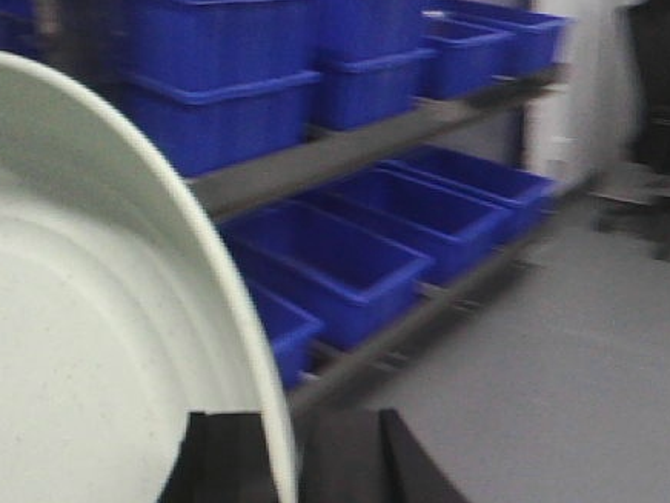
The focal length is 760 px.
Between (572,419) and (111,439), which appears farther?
(572,419)

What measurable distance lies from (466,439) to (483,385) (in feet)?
0.942

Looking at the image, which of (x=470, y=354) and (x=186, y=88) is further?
(x=470, y=354)

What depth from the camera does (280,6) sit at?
1.276 m

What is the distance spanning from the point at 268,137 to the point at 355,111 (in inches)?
10.92

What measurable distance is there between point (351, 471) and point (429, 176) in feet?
8.672

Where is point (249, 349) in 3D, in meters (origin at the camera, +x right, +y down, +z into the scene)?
(-0.014, 0.016, 0.124)

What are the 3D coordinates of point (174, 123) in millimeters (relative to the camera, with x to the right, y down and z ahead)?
(-254, -202, 1190)

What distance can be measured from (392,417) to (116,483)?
72 millimetres

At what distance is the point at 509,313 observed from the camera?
8.903 ft

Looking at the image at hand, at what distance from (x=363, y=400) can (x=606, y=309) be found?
44.12 inches

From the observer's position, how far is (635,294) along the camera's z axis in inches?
113.15

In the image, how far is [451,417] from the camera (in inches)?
81.20

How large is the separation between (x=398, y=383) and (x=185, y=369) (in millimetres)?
2075

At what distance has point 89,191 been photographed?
0.159m

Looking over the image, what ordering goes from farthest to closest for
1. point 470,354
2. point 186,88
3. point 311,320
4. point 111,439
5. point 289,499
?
point 470,354
point 311,320
point 186,88
point 111,439
point 289,499

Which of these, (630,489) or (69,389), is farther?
(630,489)

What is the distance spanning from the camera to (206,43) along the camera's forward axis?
3.771 ft

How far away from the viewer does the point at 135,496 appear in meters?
0.152

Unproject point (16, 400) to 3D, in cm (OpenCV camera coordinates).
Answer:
(-7.1, 3.3, 16.6)

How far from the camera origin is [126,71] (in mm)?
1175

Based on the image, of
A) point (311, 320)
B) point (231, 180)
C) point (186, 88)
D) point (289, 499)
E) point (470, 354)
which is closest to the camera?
point (289, 499)

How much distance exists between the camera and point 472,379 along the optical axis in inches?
89.03
